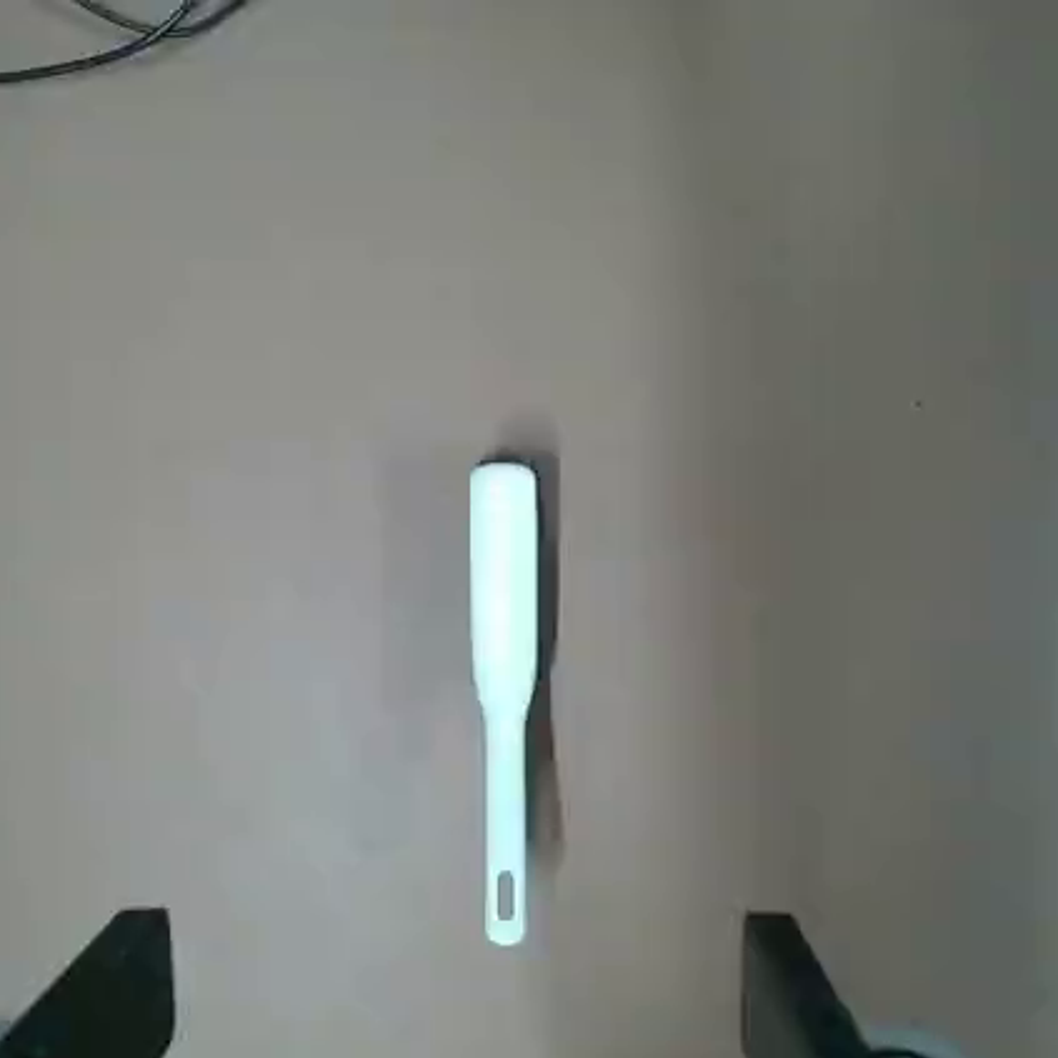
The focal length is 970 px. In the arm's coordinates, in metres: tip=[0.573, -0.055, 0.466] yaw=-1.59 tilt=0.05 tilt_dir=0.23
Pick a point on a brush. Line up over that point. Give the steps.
Brush: pixel (503, 689)
Where the gripper would land: (521, 645)
Gap right in the picture ≈ -0.011 m
Gap up in the picture ≈ -0.025 m
Picture right, in the arm's axes = (cos(yaw), sin(yaw)) = (cos(-1.59), sin(-1.59)) = (-0.019, -1.000)
Picture up, in the arm's axes = (-sin(yaw), cos(yaw)) = (1.000, -0.019)
Move = gap right * picture right + gap up * picture up = -0.011 * (-0.019, -1.000) + (-0.025) * (1.000, -0.019) = (-0.025, 0.011) m
Goal = tip + move = (0.573, -0.055) + (-0.025, 0.011) = (0.548, -0.044) m
Length of the move = sqrt((-0.025)^2 + 0.011^2) = 0.027 m
Already lined up (within 0.02 m)? 0.027 >= 0.02, so no
